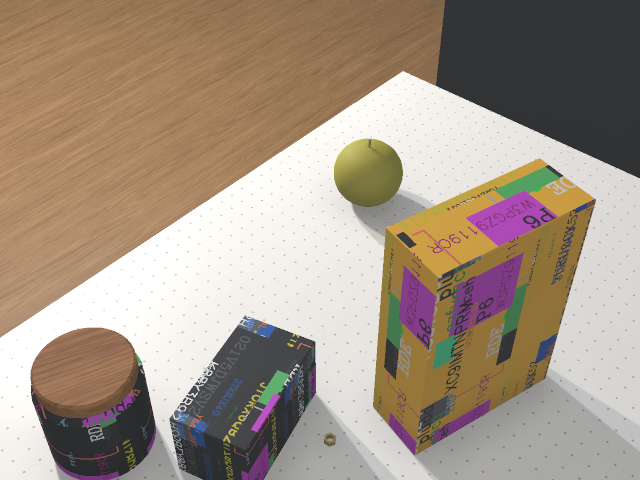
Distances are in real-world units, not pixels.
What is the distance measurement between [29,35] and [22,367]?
6.394ft

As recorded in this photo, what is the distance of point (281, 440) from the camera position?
0.736 m

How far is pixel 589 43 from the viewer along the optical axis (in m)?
1.086

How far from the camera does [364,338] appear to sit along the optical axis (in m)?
0.836

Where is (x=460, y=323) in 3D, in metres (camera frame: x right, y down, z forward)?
(0.104, 0.062, 0.649)

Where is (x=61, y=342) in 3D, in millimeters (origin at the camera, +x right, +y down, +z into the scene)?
(-206, 82, 699)

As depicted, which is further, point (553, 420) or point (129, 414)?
point (553, 420)

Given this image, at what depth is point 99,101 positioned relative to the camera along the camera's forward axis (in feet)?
7.510

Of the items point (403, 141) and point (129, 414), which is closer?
point (129, 414)

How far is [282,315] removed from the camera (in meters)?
0.857

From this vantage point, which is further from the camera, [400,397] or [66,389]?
[400,397]

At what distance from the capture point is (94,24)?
2581 millimetres

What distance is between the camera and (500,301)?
0.663 m

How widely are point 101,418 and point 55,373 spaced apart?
0.051 metres

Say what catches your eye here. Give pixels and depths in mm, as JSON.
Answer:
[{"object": "box", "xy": [245, 403], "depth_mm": 692}]

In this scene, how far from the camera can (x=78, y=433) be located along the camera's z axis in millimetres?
669

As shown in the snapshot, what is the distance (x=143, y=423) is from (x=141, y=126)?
5.216 feet

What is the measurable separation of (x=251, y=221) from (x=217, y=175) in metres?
1.128
